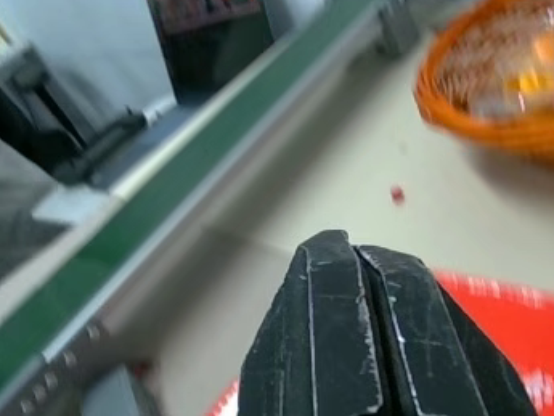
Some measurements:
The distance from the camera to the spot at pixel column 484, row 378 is 6 cm.
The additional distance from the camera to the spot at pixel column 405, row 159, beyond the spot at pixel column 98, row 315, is 9 cm.
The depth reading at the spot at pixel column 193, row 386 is 43 cm.
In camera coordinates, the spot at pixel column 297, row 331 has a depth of 7 cm.
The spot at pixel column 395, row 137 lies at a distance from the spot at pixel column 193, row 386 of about 27 cm.
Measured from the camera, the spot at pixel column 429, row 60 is 48 cm away.
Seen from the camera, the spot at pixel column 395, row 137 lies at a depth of 55 cm.
